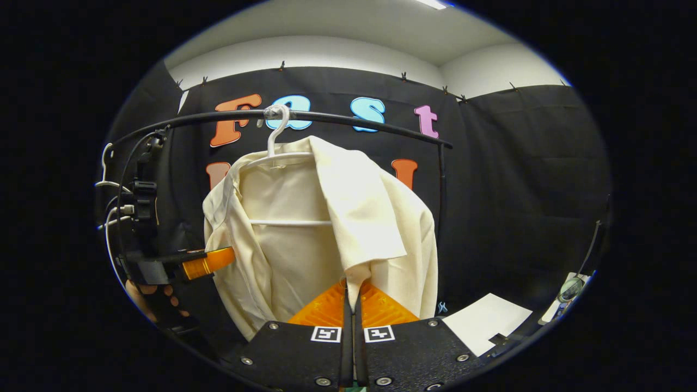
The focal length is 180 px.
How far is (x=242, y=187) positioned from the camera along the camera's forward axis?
23.8 centimetres

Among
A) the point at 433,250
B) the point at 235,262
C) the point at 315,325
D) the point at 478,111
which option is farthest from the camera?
the point at 478,111

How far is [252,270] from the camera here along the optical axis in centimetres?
22.5

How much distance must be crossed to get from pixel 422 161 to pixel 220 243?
3.393ft

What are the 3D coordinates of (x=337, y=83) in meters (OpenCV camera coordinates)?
(-0.073, -0.770, 0.799)

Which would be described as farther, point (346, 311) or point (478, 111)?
point (478, 111)

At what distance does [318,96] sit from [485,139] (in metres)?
1.165

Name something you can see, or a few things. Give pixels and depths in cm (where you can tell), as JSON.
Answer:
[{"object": "hanger", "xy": [271, 148]}, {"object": "white sheet", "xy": [484, 320]}, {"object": "rail", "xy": [337, 118], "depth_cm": 26.6}]

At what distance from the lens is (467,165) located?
1.041 m

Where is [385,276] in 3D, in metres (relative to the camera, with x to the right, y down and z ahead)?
(0.030, 0.076, 0.135)

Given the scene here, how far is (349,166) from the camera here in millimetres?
167

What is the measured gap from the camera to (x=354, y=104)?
0.823 meters

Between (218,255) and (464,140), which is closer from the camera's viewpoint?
(218,255)

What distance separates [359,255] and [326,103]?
0.938 meters

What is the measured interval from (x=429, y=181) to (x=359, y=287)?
3.281 feet

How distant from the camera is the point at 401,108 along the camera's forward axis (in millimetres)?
887

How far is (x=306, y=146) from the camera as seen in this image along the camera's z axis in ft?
0.686

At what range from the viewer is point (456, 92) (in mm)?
1033
